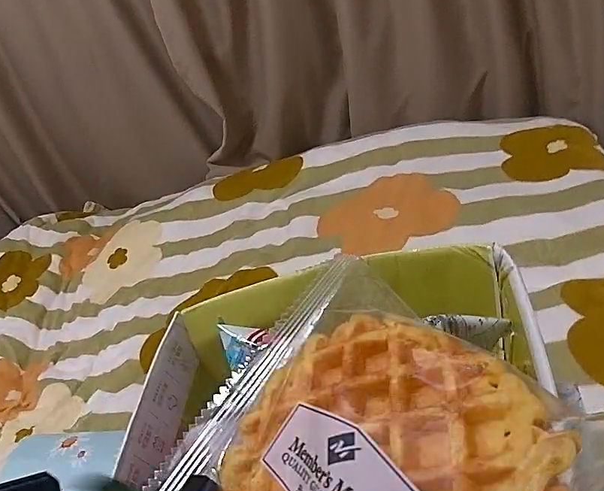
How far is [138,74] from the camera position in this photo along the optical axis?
1.359 metres

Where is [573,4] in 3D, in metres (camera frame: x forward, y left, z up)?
(0.950, -0.661, 0.693)

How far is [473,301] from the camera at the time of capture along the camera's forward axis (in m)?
0.315

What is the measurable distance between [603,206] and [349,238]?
49.7 cm

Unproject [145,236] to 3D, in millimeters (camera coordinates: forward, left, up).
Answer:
(1233, 431, 41)

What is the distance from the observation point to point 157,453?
28.2 centimetres

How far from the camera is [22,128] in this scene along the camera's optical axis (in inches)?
59.00

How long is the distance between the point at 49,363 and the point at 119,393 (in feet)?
1.168

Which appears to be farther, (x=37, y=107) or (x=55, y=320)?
(x=37, y=107)

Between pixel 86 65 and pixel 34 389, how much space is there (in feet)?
3.397

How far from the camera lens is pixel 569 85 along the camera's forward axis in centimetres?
110.2

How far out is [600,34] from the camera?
0.946 meters

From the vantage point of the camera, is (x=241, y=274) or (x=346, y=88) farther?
(x=346, y=88)

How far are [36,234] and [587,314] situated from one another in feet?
5.359

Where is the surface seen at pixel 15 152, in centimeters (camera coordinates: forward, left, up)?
(151.6, 109.6, 42.9)

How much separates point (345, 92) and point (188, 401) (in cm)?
119.3

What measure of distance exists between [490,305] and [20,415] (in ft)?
3.208

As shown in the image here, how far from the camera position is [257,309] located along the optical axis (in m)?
0.348

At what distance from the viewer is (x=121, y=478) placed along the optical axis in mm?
247

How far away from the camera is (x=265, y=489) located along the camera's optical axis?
9.7cm

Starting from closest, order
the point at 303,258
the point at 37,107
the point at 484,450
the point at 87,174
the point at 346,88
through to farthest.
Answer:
the point at 484,450 < the point at 303,258 < the point at 346,88 < the point at 37,107 < the point at 87,174

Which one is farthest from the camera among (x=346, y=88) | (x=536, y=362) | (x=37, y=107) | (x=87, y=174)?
(x=87, y=174)

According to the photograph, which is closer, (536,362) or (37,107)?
(536,362)
